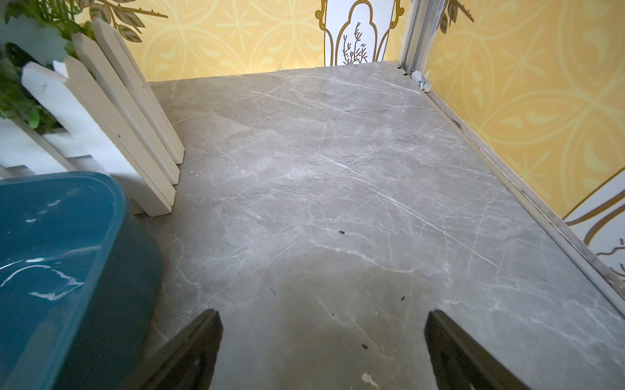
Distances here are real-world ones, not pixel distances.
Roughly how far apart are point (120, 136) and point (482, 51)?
1.467 ft

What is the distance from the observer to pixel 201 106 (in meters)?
0.324

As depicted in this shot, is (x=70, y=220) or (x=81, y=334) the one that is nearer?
(x=81, y=334)

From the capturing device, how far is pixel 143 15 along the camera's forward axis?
344 millimetres

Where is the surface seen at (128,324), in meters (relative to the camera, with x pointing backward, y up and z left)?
(-0.126, -0.069, 0.110)

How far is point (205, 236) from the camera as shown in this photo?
19.2 centimetres

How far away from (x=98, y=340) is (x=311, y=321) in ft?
0.363

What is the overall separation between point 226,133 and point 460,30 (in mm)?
395

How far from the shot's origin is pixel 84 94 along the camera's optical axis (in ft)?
0.434

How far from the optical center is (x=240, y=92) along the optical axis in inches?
13.75

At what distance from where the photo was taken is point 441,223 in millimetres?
201

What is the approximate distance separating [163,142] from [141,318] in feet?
0.499

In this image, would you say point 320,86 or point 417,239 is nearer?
point 417,239

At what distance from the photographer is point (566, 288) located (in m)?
0.165

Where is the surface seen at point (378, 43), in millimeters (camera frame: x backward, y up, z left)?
(-425, 275, -113)

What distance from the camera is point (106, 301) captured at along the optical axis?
10.8cm

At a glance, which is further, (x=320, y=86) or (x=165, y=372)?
(x=320, y=86)
